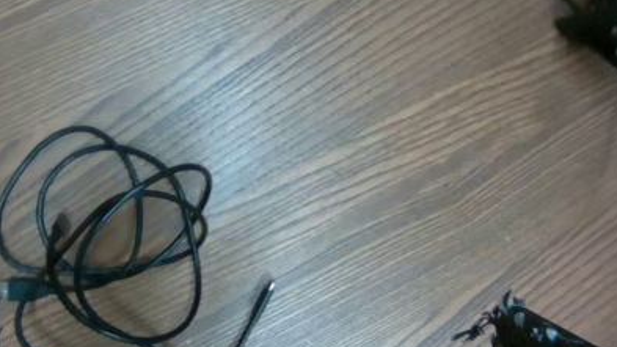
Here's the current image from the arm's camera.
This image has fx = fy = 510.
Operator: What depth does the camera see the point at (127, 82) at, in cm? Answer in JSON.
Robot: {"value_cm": 39.4}
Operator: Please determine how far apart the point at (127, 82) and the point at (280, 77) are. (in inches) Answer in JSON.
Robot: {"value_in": 4.9}
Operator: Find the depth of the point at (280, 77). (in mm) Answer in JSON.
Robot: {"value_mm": 424}
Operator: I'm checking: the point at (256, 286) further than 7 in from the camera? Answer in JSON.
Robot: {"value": true}
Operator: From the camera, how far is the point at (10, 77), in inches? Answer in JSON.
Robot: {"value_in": 14.7}
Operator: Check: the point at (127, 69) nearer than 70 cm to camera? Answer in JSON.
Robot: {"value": true}
